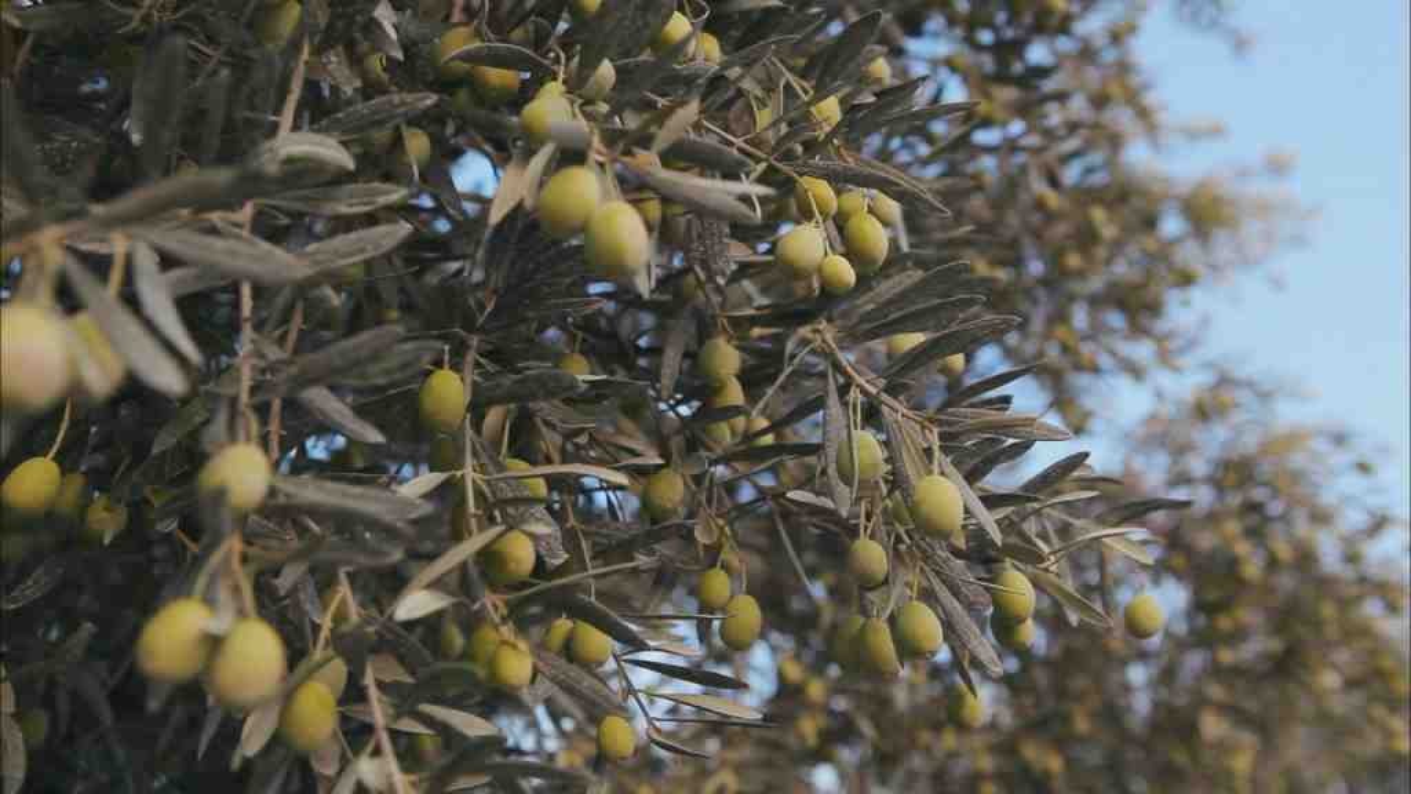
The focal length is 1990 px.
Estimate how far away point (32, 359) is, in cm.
43.0
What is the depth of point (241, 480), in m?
0.471
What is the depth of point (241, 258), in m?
0.486
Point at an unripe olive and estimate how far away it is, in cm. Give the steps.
Pixel: (247, 666)
Edges: (228, 707), (268, 623)
Apparent size = √((268 − 228)² + (707 − 623)²) = 93 px
Physical size ≈ 2.2 cm
Distance from the camera = focal length × physical size ÷ apparent size = 1990 × 2.2 ÷ 93 = 47.1 cm
